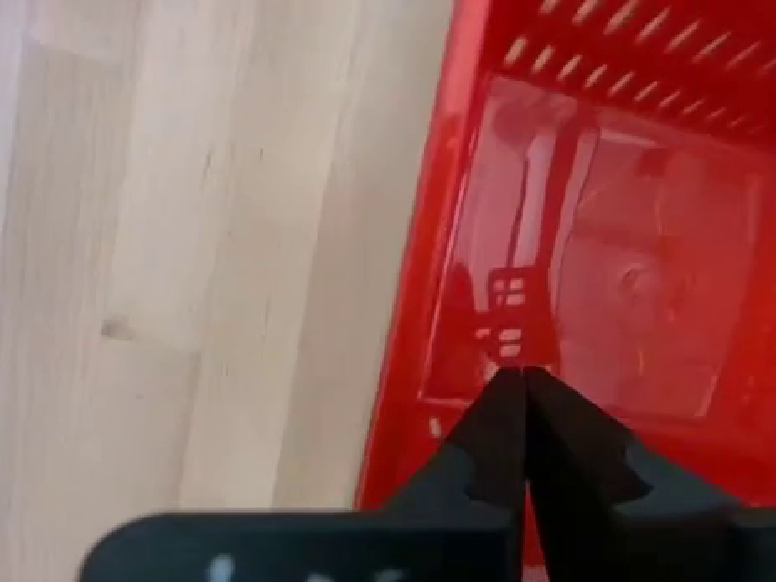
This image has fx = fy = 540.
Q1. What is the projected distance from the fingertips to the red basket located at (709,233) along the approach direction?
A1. about 18.9 cm

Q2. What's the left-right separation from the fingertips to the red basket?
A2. right by 11.9 cm

